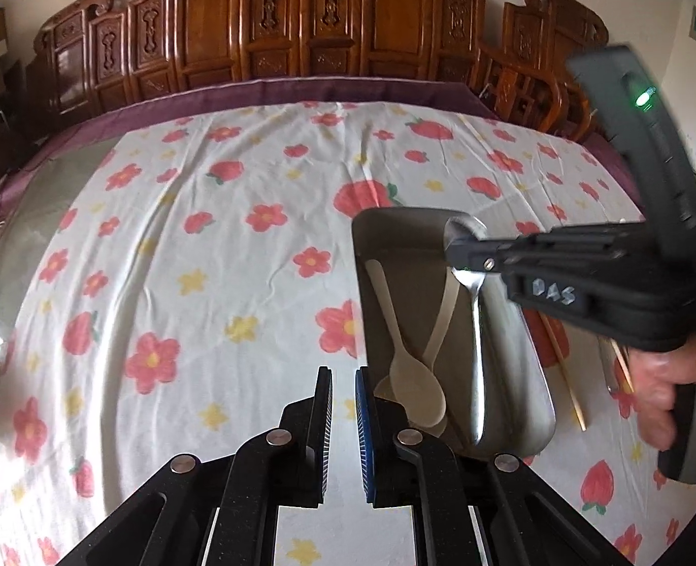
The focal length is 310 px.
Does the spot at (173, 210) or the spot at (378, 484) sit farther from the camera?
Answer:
The spot at (173, 210).
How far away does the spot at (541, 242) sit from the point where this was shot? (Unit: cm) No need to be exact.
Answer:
That's 16 cm.
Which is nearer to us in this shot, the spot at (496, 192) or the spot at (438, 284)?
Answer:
The nearer one is the spot at (438, 284).
